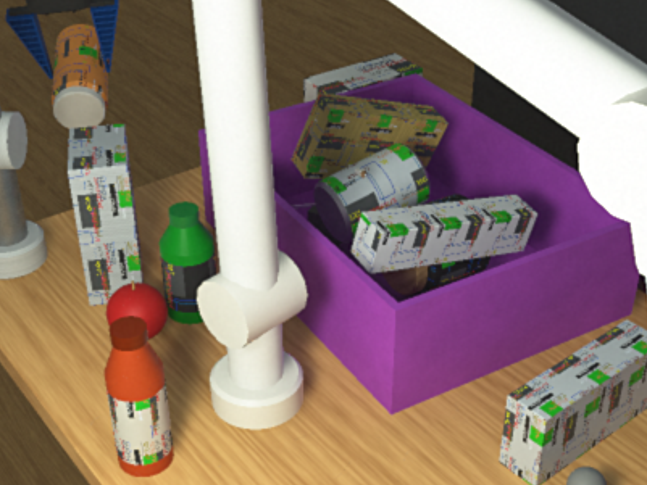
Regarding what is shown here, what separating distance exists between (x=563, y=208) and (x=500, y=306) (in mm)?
203

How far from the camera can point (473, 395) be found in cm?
97.8

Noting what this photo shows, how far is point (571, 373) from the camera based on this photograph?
2.899 ft

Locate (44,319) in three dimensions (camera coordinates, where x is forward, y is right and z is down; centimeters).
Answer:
(108.1, -29.2, 8.1)

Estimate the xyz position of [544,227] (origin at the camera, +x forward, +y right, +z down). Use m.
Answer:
(1.156, 0.245, -0.016)

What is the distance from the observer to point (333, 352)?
1.030 meters

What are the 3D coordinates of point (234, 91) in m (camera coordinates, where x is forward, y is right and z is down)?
(0.780, -0.067, -0.114)

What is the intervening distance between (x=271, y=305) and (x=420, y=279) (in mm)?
231

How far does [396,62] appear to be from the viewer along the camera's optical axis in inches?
55.47

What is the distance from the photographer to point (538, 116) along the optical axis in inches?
60.14

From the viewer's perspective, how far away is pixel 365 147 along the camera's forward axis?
1.166m

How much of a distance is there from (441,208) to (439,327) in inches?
5.43

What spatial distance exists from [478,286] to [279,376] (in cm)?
19.7

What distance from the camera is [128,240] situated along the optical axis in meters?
1.066

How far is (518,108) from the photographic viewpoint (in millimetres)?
1555

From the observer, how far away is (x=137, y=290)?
102.6 centimetres
